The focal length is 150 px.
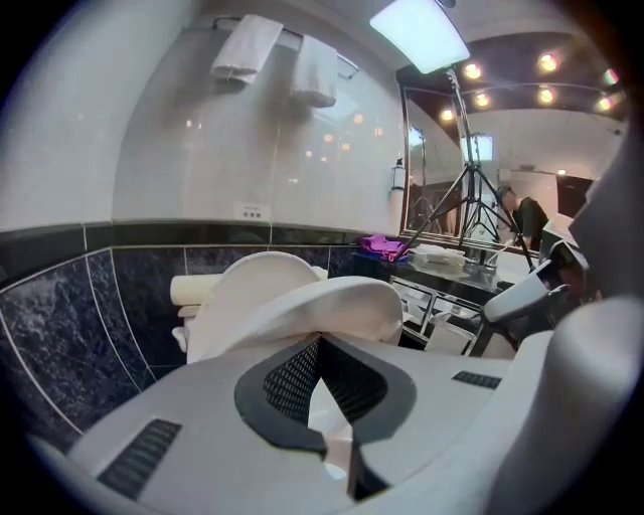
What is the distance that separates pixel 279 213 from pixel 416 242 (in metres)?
0.744

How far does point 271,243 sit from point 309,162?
29.3 cm

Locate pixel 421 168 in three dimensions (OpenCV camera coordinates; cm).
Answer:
(73.4, -63.2, 88.0)

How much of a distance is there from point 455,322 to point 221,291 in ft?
1.790

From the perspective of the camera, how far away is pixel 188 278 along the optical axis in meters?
0.301

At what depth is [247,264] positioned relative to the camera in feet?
0.814

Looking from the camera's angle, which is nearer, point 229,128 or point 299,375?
point 299,375

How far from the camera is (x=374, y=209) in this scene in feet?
2.147

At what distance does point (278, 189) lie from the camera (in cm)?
42.2

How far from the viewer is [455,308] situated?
0.312 m

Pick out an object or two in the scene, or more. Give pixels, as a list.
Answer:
- seat (333,302)

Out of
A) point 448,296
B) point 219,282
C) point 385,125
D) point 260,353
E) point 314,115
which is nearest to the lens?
point 260,353

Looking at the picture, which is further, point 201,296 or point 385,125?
point 385,125

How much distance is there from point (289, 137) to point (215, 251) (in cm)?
40.6

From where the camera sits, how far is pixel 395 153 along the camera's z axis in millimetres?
667

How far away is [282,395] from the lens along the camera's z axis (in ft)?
0.204

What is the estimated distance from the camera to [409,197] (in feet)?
2.500

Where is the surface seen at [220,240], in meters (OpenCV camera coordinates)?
(-0.263, -0.042, 0.368)
